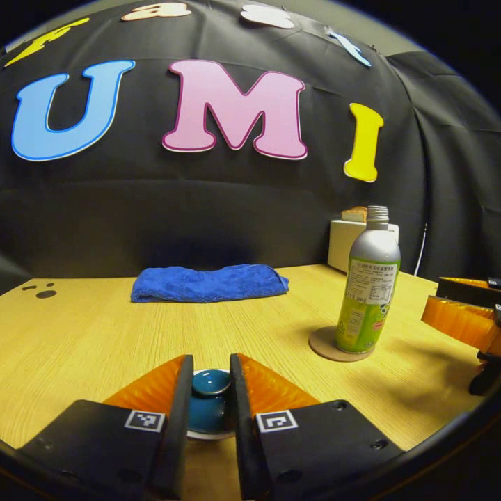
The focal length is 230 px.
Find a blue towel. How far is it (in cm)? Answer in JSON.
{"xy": [180, 284], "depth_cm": 48.3}
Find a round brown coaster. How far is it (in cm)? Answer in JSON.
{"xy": [322, 345], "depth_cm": 25.2}
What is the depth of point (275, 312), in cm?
38.0
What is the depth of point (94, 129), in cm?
41.4
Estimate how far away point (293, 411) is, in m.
0.06
